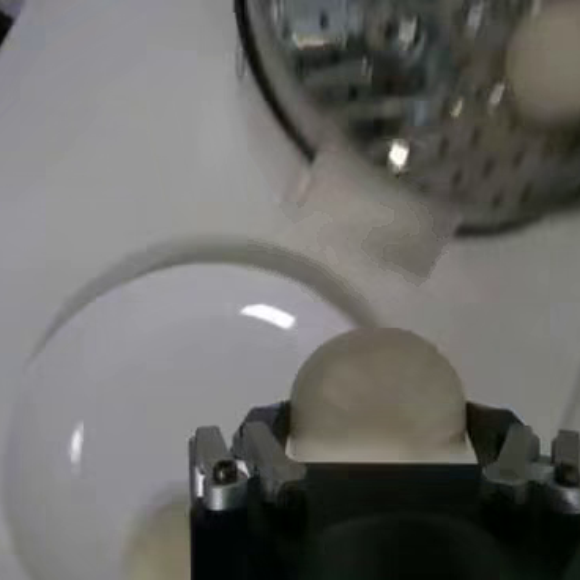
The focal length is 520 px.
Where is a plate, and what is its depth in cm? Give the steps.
Position in the image: (185, 349)
Endpoints: (12, 534), (260, 270)
Size in pixels = sqrt((260 - 12)^2 + (534 - 270)^2) = 362 px
Real size: about 27.9 cm
Depth = focal length * real size / size in pixels = 520 * 27.9 / 362 = 40.1 cm
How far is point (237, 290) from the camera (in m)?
0.432
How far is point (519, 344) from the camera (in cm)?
50.9
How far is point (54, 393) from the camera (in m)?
0.403
